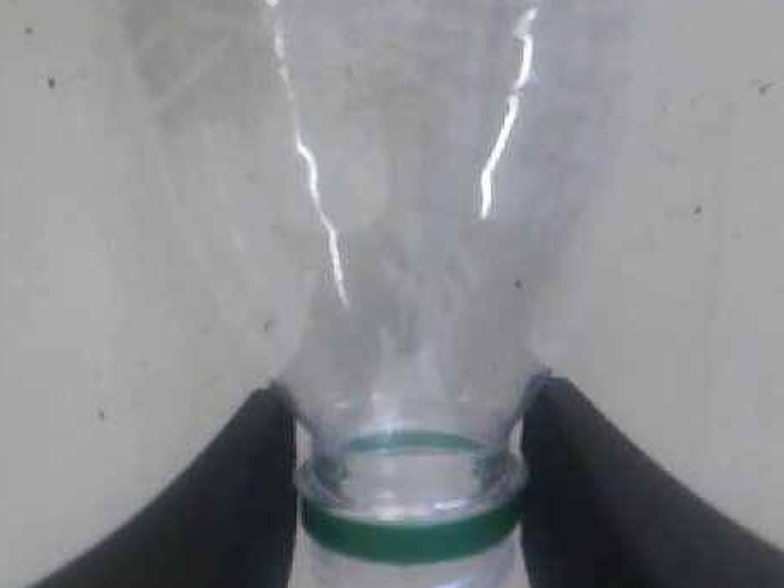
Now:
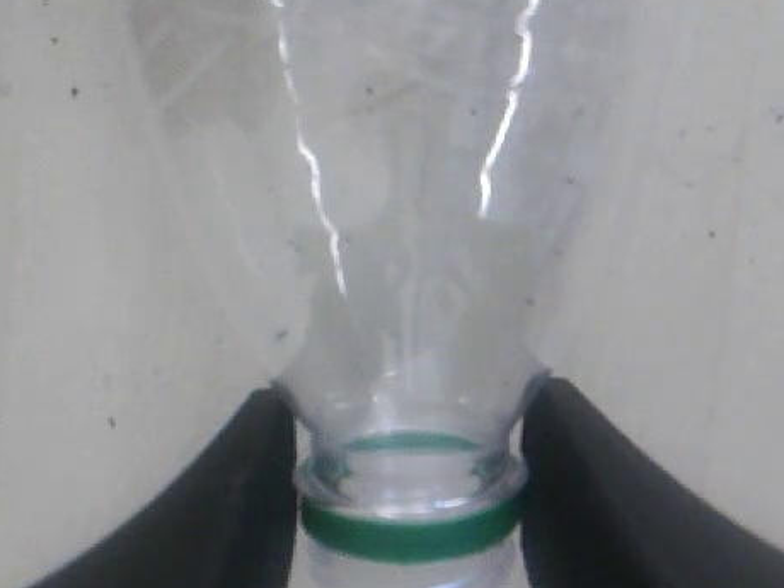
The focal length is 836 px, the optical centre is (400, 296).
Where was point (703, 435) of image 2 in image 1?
[693, 413]
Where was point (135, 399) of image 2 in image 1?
[123, 392]
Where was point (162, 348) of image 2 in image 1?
[148, 340]
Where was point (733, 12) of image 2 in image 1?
out of view
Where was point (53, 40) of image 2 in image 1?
[27, 30]
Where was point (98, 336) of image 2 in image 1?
[83, 329]
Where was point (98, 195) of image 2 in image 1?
[78, 187]
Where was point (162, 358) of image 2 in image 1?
[149, 350]
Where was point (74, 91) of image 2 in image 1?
[50, 82]
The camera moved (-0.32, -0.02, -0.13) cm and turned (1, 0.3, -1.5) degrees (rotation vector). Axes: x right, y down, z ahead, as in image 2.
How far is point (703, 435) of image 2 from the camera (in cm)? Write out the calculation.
In image 1: (693, 413)
Lens distortion: small
With the camera's turn undone = (693, 413) rotated by (-1, -0.3, 1.5) degrees = (686, 435)
Disparity in x = 686 - 703 = -17 px
Pixels from centre = 686 - 400 = 286 px
Depth = (focal length · move right - pixels from centre · move ahead) / disparity = (836 · (-0.32) - 286 · (-0.13)) / (-17) = (-267.52 - (-37.18)) / (-17) = -230.34 / (-17) = 13.5 cm
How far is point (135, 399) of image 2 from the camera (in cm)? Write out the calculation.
In image 1: (123, 392)
Lens distortion: small
With the camera's turn undone = (123, 392) rotated by (-1, -0.3, 1.5) degrees = (115, 400)
Disparity in x = 115 - 135 = -20 px
Pixels from centre = 115 - 400 = -285 px
Depth = (focal length · move right - pixels from centre · move ahead) / disparity = (836 · (-0.32) - (-285) · (-0.13)) / (-20) = (-267.52 - 37.05) / (-20) = -304.57 / (-20) = 15.2 cm
